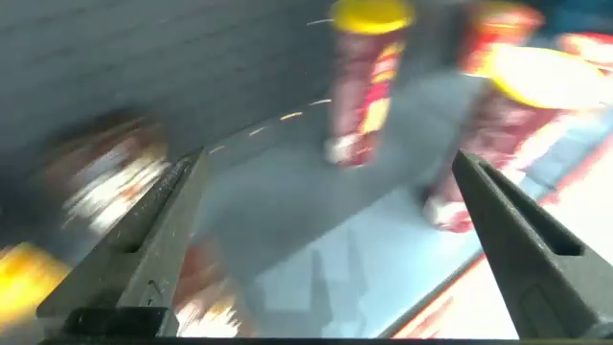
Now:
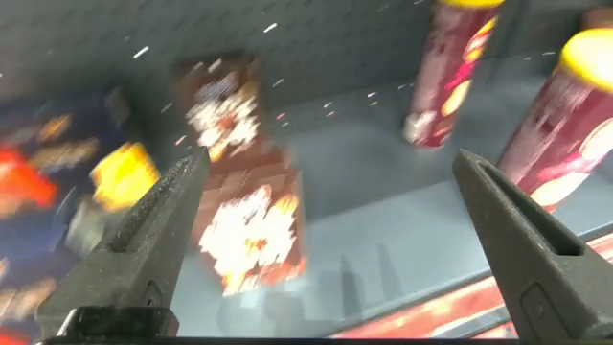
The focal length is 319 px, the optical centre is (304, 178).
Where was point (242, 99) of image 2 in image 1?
[148, 162]
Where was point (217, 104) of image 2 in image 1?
[116, 176]
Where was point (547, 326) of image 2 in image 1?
on the gripper
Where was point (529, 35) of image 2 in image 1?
[429, 33]
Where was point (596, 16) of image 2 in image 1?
[481, 14]
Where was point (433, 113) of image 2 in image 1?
[353, 135]
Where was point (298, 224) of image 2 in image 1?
[240, 312]
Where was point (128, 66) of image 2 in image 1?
out of view
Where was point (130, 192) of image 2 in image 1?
[24, 296]
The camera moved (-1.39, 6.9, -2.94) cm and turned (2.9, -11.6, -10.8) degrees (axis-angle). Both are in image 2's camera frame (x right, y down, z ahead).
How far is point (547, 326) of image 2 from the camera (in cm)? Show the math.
In image 1: it moves with the camera, so can't triangulate
Estimated depth ≈ 7.2 cm
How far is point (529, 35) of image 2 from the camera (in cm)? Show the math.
In image 1: (429, 33)
Lens distortion: small
Without the rotation = (429, 33) rotated by (-2.9, 11.6, 10.8) degrees = (534, 71)
Disparity in y = 71 - 35 = 36 px
Pixels from centre = 71 - 178 = -107 px
Depth = (focal length * move down - pixels from centre * move ahead) / disparity = (319 * 6.9 - (-107) * (-2.94)) / 36 = (2201.1 - 314.58) / 36 = 1886.52 / 36 = 52.4 cm
